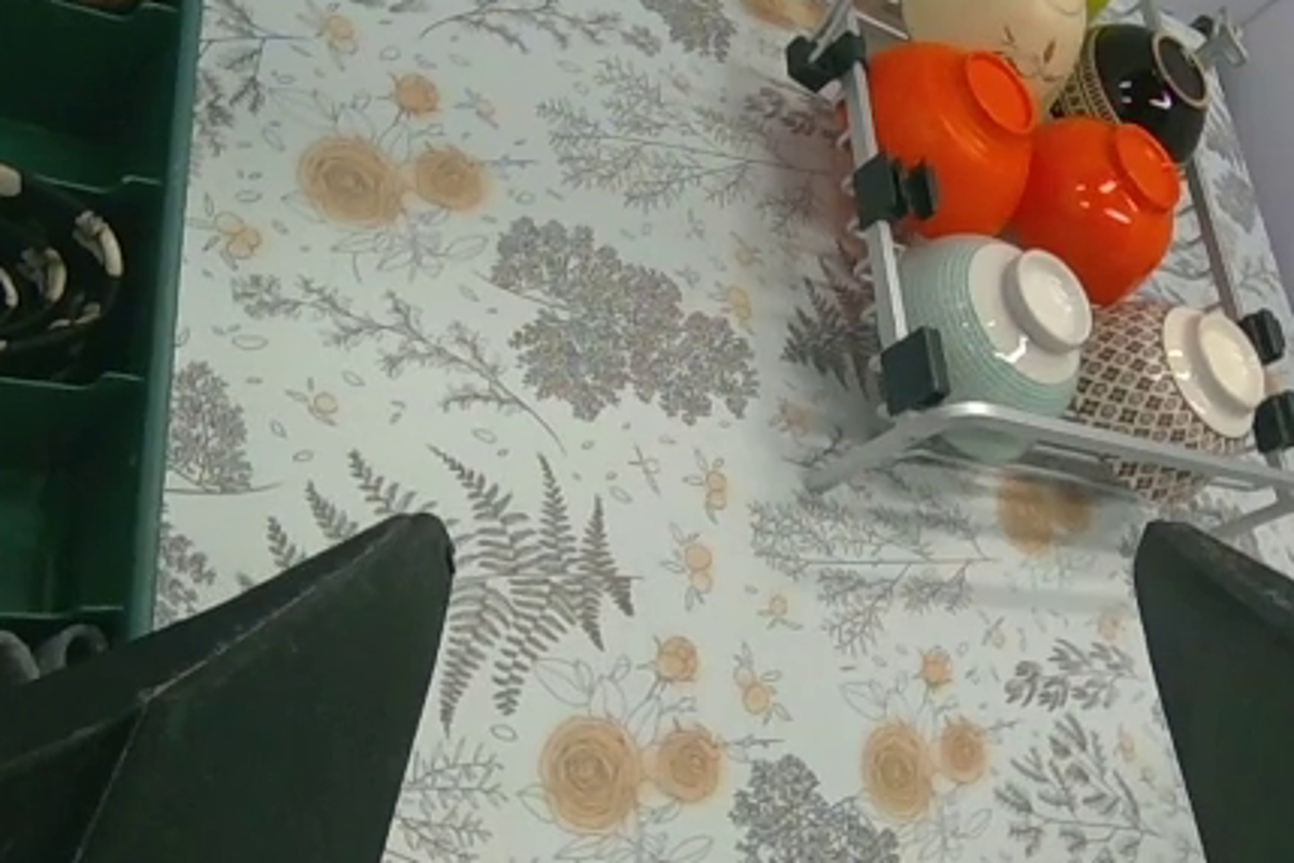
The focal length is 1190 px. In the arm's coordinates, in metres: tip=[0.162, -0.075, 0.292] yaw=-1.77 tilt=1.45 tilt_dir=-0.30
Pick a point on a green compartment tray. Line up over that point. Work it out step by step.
Green compartment tray: at (10, 493)
Spot straight below the gripper: (192, 842)
Offset right in the picture ≈ -0.073 m
Offset up in the picture ≈ 0.085 m
Picture right, in the arm's axes = (cos(yaw), sin(yaw)) = (cos(-1.77), sin(-1.77)) = (-0.198, -0.980)
Picture up, in the arm's axes = (-sin(yaw), cos(yaw)) = (0.980, -0.198)
Move = offset right · picture right + offset up · picture up = -0.073 · (-0.198, -0.980) + 0.085 · (0.980, -0.198) = (0.098, 0.055) m
New position = tip + move = (0.162, -0.075) + (0.098, 0.055) = (0.260, -0.020) m
Distance to move = √(0.098² + 0.055²) = 0.112 m
Already lined up (within 0.02 m)? 0.112 ≥ 0.02, so no
